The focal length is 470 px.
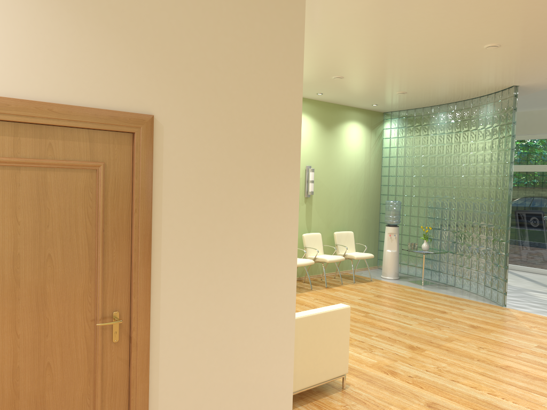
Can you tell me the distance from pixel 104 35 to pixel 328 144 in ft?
23.3

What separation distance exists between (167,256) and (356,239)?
25.0 ft

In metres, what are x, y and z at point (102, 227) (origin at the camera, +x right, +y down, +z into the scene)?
(-0.82, 0.11, 2.28)

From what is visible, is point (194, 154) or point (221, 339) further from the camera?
point (221, 339)

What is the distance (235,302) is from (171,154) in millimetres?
959

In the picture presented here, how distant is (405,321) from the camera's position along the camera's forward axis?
6324mm

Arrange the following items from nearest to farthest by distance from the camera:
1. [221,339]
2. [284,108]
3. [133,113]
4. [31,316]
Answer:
[31,316], [133,113], [221,339], [284,108]

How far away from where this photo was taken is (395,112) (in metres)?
9.87

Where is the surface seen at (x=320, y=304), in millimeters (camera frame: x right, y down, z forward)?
(699, 1482, 7086)

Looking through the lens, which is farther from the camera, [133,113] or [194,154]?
[194,154]

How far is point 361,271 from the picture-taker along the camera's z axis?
9.85 meters

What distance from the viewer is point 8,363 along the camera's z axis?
6.76 ft

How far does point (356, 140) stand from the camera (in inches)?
378

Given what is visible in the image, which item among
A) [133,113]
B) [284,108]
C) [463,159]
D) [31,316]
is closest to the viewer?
[31,316]

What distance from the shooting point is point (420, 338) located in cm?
563

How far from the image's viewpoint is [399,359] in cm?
493

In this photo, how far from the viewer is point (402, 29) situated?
4.68 meters

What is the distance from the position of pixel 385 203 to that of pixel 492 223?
6.80 feet

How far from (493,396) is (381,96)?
547cm

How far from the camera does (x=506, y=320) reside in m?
6.50

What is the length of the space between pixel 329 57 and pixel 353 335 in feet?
11.1

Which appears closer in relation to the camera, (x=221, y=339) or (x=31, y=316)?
(x=31, y=316)

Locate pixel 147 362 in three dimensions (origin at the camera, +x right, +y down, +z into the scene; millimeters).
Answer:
(-651, 817, 2451)
